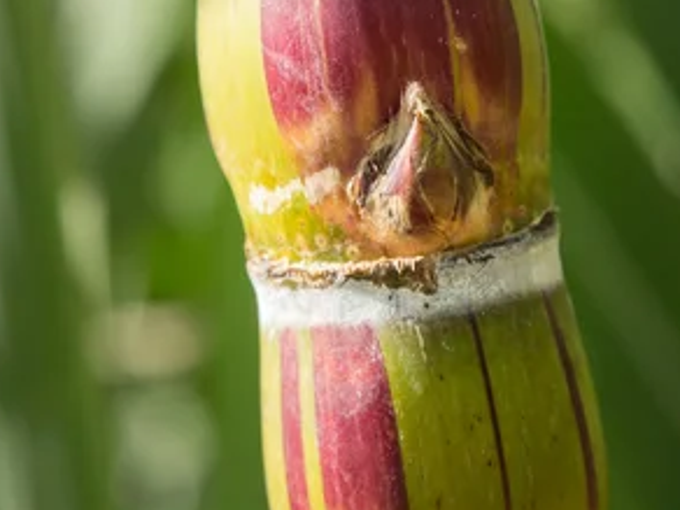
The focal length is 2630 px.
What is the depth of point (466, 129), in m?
0.26
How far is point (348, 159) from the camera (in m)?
0.26
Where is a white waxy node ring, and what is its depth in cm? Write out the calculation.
Location: (413, 303)
Edges: (259, 315), (560, 264)
Size in the image = √((560 − 259)² + (315 − 264)²) = 305 px
True size ≈ 3.1 cm
Distance = focal length × true size ÷ size in the image = 2630 × 3.1 ÷ 305 = 26.7 cm
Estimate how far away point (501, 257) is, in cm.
26.7
